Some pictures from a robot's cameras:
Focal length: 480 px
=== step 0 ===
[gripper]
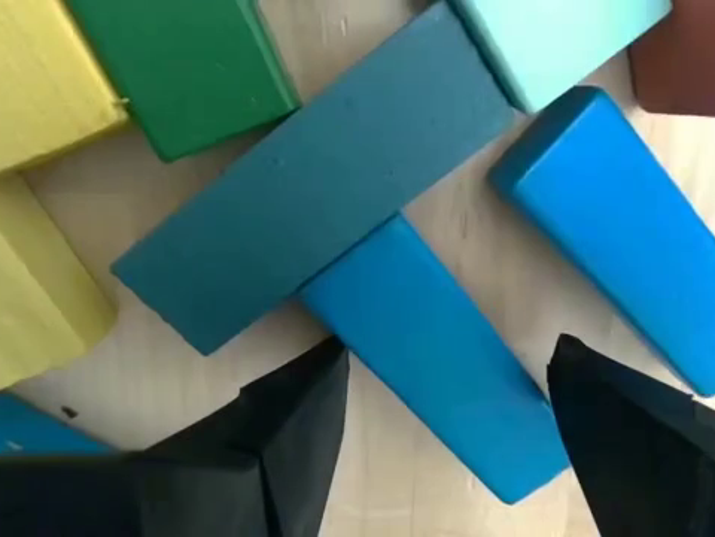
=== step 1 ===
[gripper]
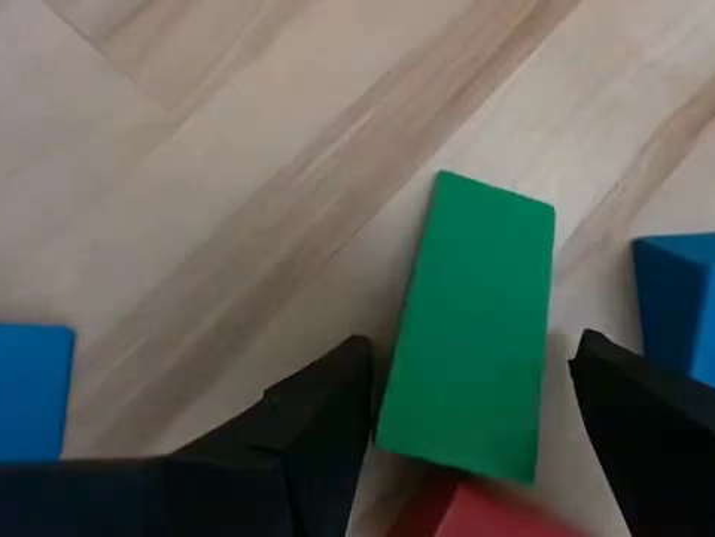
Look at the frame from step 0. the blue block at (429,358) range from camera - 10 centimeters.
